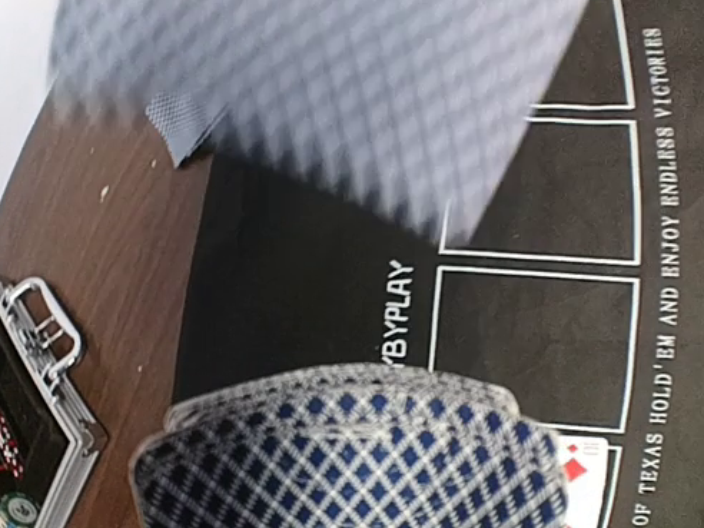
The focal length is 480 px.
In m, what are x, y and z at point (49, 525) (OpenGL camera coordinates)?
(-0.237, -0.205, -0.287)

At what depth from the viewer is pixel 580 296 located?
7.98 inches

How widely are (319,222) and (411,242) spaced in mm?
52

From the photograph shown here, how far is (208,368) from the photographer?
264mm

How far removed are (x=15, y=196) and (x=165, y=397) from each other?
0.950 feet

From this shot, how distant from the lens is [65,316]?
0.324 m

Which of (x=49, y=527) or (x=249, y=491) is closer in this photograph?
(x=249, y=491)

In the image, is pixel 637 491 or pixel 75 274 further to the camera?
pixel 75 274

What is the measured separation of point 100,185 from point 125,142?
0.039 metres

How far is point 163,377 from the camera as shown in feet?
0.938

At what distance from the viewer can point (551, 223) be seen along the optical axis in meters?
0.212

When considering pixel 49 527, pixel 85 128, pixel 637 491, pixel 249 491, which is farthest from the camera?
pixel 85 128

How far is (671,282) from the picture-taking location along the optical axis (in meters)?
0.187

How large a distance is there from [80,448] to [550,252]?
1.023 feet

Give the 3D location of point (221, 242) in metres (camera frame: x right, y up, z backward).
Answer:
(-0.077, 0.013, -0.276)

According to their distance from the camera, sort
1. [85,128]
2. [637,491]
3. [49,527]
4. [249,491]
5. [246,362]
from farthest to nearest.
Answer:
1. [85,128]
2. [49,527]
3. [246,362]
4. [637,491]
5. [249,491]

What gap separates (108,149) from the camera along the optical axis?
344 mm

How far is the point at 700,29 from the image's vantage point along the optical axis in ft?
0.617

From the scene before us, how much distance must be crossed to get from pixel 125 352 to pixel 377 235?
19.4cm

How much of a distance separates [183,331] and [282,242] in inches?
3.23

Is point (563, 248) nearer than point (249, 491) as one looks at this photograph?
No

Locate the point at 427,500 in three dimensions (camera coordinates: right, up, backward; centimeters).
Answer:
(1.0, -3.0, -5.7)

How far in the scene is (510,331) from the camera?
21.2 cm
